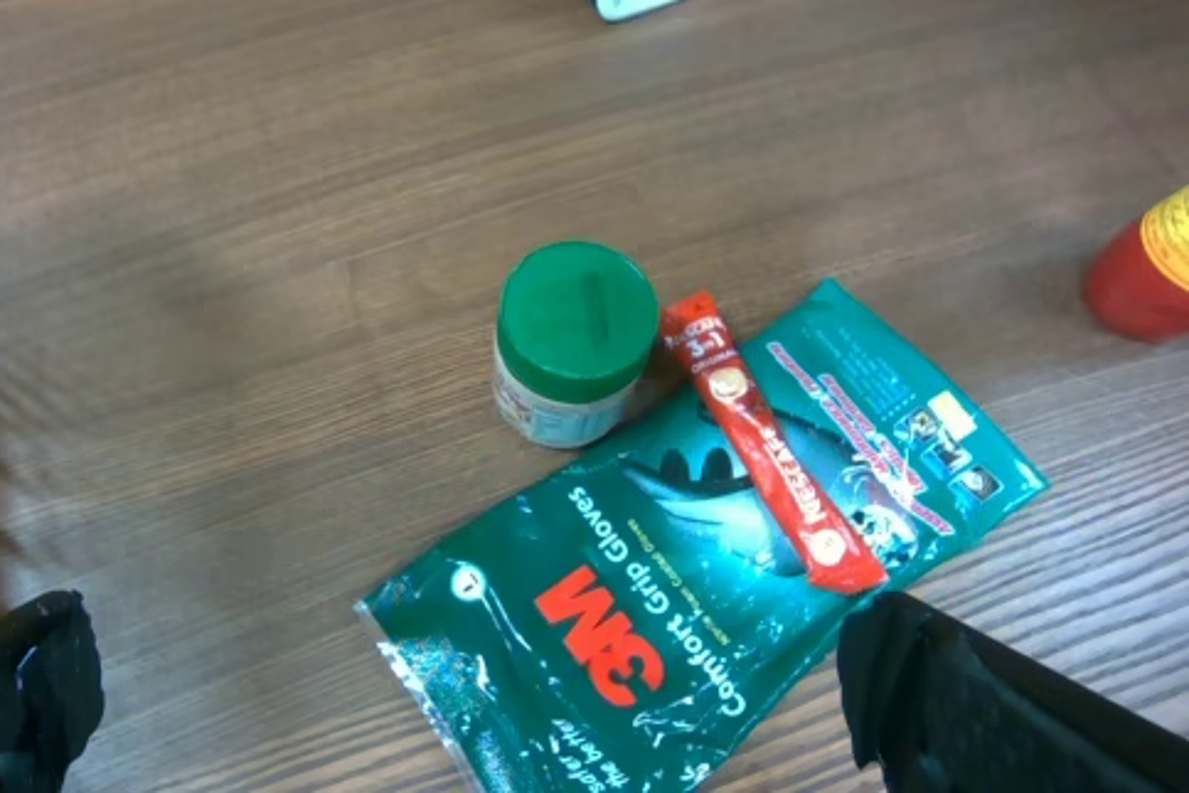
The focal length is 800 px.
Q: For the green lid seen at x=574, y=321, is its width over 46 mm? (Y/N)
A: Y
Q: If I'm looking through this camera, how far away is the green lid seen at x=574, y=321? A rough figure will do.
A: 325 mm
